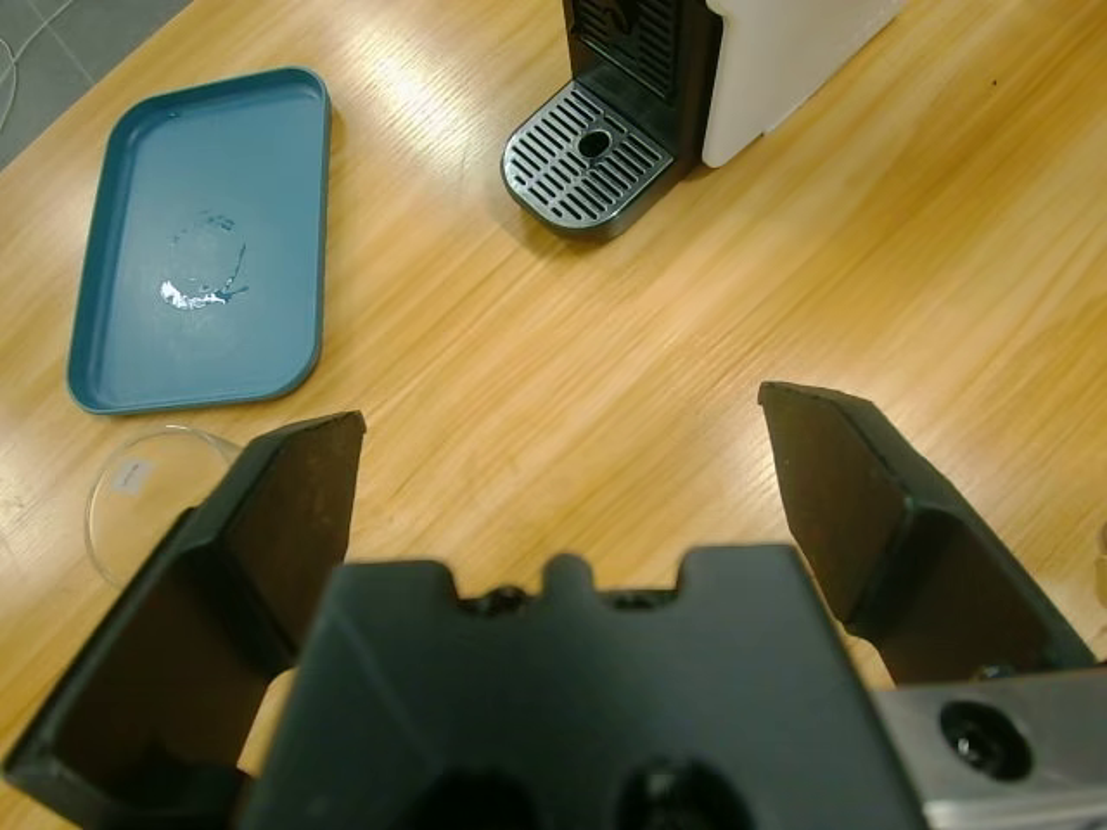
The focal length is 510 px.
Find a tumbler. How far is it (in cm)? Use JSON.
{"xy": [149, 491], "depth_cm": 30.8}
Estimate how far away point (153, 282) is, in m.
0.339
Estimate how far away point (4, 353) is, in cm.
34.4
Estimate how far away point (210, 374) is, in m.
0.319
